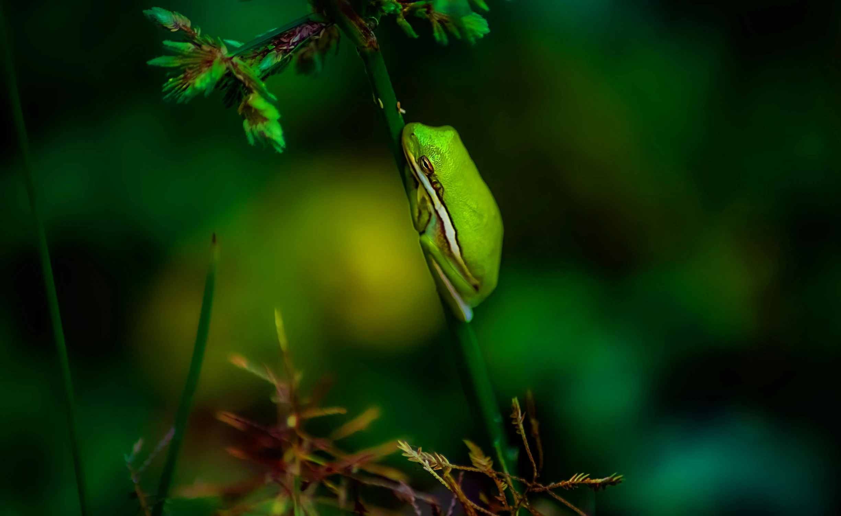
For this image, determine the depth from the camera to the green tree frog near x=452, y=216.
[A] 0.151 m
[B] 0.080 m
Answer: A
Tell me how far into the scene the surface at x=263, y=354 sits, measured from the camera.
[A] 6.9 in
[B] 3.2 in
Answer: A
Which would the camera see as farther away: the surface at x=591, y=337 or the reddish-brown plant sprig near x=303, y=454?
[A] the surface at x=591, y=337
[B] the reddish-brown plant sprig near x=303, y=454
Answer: A
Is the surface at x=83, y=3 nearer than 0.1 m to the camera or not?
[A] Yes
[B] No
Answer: B
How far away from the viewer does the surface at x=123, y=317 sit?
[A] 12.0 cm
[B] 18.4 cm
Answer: B
